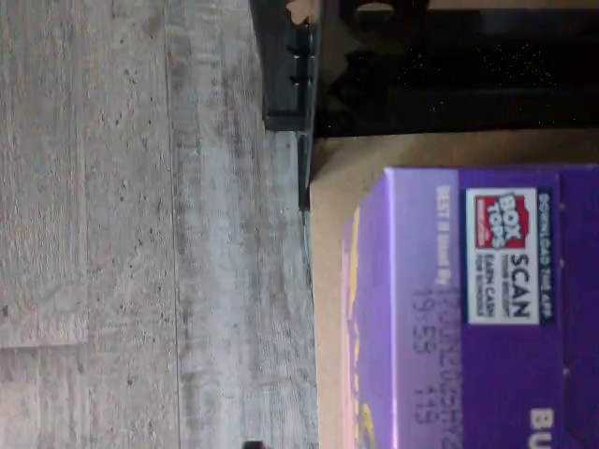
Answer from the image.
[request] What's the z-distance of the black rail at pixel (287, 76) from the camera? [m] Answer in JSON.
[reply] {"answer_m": 0.287}
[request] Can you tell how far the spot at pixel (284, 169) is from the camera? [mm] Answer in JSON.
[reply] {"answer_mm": 381}
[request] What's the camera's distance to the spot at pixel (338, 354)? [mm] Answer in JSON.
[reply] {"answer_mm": 299}
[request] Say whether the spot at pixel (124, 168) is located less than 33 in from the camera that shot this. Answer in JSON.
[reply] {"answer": true}
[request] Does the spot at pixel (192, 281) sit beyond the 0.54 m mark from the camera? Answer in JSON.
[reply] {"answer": false}
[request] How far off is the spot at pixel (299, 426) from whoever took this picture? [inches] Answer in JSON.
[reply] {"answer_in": 14.6}
